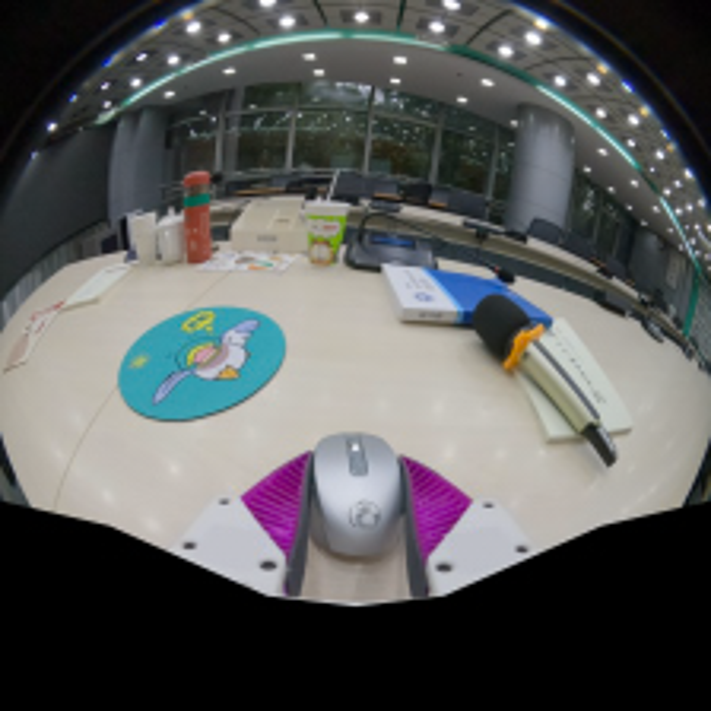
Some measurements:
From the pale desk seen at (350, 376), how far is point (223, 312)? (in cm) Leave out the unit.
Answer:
21.6
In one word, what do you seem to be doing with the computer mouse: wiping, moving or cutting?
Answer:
Moving
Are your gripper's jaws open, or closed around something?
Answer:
Closed around a computer mouse
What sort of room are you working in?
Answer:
A large meeting room
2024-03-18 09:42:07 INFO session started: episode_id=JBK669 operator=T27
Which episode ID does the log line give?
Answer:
JBK669
